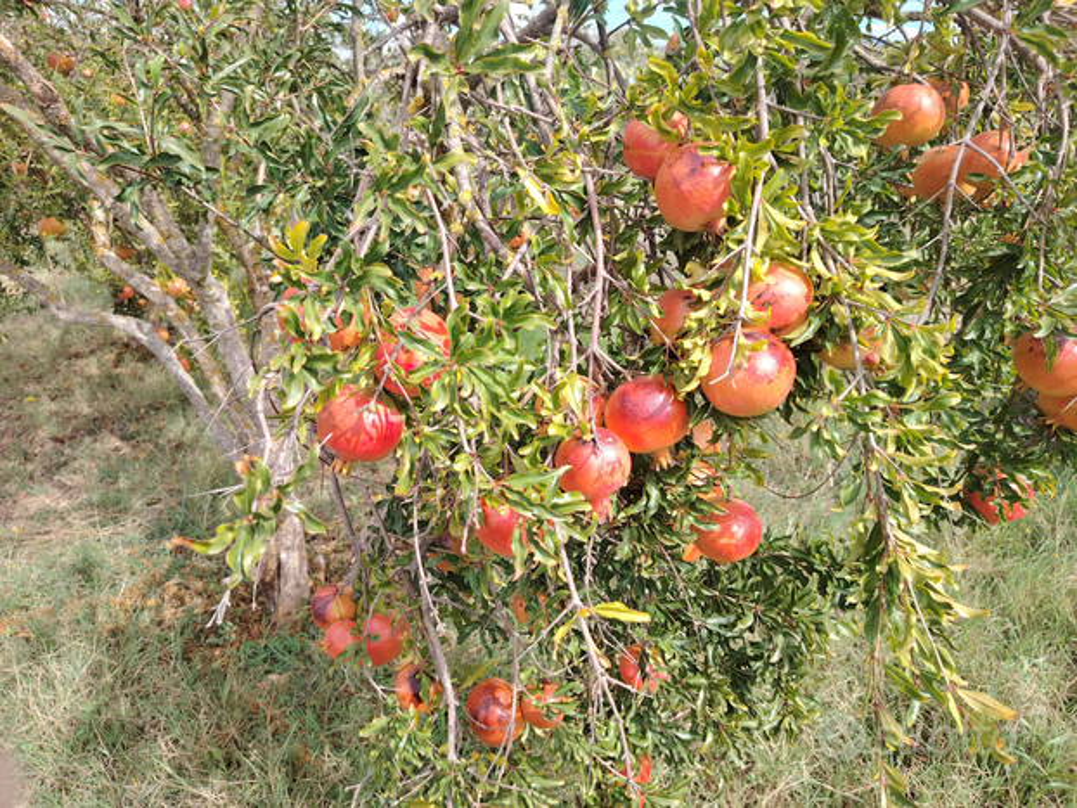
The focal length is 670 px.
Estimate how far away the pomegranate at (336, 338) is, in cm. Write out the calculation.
Endpoints: (278, 313), (363, 336)
Actual span: about 11.6 cm
Span in pixels = sqrt((363 - 278)^2 + (336 - 313)^2) = 88 px
Depth = focal length * actual span / span in pixels = 670 * 11.6 / 88 = 88.3 cm
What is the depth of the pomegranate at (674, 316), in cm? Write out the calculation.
Endpoints: (682, 289), (657, 343)
Actual span: about 8.4 cm
Span in pixels = sqrt((682 - 657)^2 + (343 - 289)^2) = 60 px
Depth = focal length * actual span / span in pixels = 670 * 8.4 / 60 = 93.8 cm
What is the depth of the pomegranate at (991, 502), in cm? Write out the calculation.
Endpoints: (986, 522), (1030, 484)
Actual span: about 13.1 cm
Span in pixels = sqrt((1030 - 986)^2 + (522 - 484)^2) = 58 px
Depth = focal length * actual span / span in pixels = 670 * 13.1 / 58 = 151.3 cm
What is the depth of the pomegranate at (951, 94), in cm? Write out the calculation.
Endpoints: (932, 77), (954, 115)
Actual span: about 10.3 cm
Span in pixels = sqrt((954 - 932)^2 + (115 - 77)^2) = 44 px
Depth = focal length * actual span / span in pixels = 670 * 10.3 / 44 = 156.8 cm
